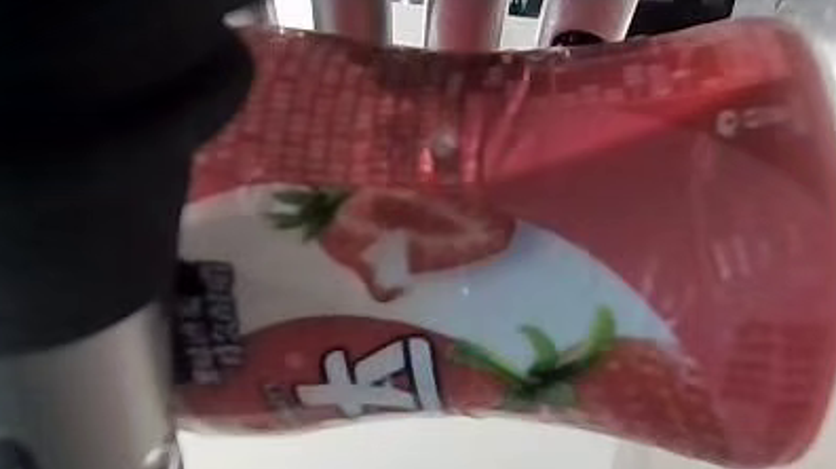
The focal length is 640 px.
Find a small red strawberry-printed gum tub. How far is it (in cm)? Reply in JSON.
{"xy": [600, 239], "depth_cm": 8.0}
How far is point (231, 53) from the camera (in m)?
0.061
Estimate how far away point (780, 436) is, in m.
0.079
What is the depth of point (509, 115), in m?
0.087
